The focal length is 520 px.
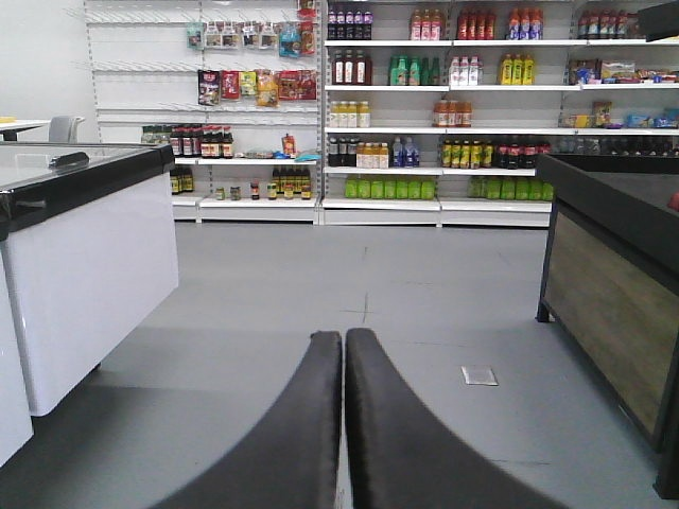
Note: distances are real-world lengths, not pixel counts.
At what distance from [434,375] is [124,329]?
1.043 meters

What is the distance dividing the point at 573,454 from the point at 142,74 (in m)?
3.927

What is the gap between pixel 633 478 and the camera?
54.21 inches

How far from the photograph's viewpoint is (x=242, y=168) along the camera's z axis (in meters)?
4.239

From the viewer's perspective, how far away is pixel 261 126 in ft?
13.760

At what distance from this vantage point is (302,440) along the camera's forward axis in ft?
0.248

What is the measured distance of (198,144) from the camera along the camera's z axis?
401.9cm

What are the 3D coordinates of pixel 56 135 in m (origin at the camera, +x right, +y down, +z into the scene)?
(-1.458, -0.537, 2.763)

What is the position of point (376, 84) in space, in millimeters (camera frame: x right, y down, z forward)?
(301, -1187, 4057)

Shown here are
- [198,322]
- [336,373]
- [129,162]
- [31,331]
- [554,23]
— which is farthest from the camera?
[554,23]

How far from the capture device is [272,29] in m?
3.983

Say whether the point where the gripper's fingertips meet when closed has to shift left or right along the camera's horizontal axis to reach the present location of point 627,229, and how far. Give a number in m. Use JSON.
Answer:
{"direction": "right", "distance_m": 0.841}

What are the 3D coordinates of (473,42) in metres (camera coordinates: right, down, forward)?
(0.955, -1.366, 3.691)

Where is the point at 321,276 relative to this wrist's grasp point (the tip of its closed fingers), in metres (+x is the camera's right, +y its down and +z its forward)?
(-0.085, 0.185, 2.817)

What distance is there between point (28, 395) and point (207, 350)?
1.026m

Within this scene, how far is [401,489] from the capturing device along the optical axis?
0.062m

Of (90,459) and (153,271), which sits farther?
(153,271)

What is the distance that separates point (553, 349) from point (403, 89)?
2299 mm

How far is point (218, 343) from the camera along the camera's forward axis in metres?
2.186

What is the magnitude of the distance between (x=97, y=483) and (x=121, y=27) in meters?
3.598

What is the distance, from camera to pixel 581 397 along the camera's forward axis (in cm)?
174.9

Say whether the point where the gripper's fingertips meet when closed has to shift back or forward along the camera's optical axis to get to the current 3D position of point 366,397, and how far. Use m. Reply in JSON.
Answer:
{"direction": "back", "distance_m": 0.028}

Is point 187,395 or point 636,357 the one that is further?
point 187,395

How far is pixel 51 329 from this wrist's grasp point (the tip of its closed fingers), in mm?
1255

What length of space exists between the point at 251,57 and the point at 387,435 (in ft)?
14.071

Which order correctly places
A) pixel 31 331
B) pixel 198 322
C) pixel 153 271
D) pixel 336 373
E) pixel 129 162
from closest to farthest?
pixel 336 373, pixel 31 331, pixel 129 162, pixel 153 271, pixel 198 322

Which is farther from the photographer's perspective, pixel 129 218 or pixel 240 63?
pixel 240 63
